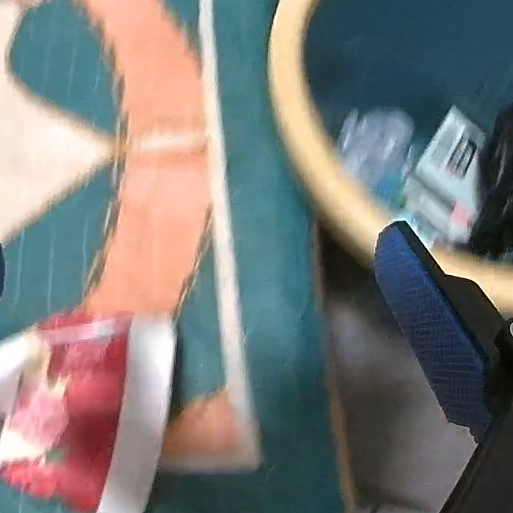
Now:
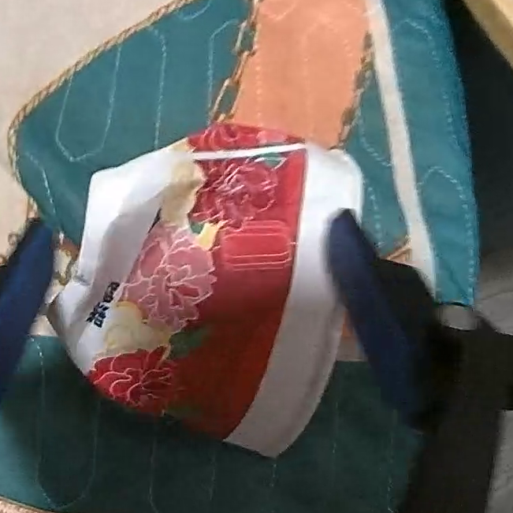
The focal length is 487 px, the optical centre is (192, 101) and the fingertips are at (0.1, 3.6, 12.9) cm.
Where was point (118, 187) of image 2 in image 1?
out of view
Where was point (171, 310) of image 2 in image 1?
[42, 435]
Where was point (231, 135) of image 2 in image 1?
[71, 322]
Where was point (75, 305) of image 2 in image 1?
out of view
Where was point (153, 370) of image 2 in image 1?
[36, 470]
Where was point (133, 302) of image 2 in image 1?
[17, 428]
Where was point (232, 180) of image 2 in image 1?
[72, 353]
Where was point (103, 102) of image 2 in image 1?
[12, 279]
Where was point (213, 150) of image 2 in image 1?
[57, 334]
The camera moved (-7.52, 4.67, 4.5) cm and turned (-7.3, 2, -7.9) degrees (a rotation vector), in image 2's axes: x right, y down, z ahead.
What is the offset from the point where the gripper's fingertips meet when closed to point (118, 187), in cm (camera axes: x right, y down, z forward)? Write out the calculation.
In image 1: out of view, so can't triangulate
Estimated depth ≈ 12.6 cm
Right of the camera = (x − centre x) × depth / focal length = (118 − 192) × 12.6 / 487 = -1.9 cm
Down from the camera = (y − centre y) × depth / focal length = (187 − 101) × 12.6 / 487 = 2.2 cm
Offset = (right, down, depth) − fingertips = (-1.9, 2.2, 12.6) − (0.1, 3.6, 12.9) = (-2.0, -1.4, -0.3) cm
Between the fingers? maybe
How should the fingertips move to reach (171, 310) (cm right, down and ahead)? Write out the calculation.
In image 1: (42, 435)
Lens distortion: too large to triangulate
Estimated depth ≈ 11.7 cm
Right of the camera ≈ -0.5 cm
Down from the camera ≈ 5.4 cm
Offset = (right, down, depth) − fingertips = (-0.5, 5.4, 11.7) − (0.1, 3.6, 12.9) = (-0.6, 1.8, -1.2) cm
Between the fingers? maybe
